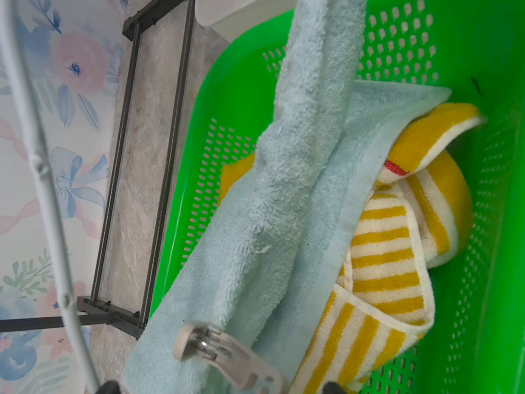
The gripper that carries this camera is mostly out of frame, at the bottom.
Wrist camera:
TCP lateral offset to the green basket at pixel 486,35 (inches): 6.3 to the right
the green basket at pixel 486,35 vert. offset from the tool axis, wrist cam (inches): 4.3 up
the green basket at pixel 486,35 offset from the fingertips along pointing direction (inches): 5.7
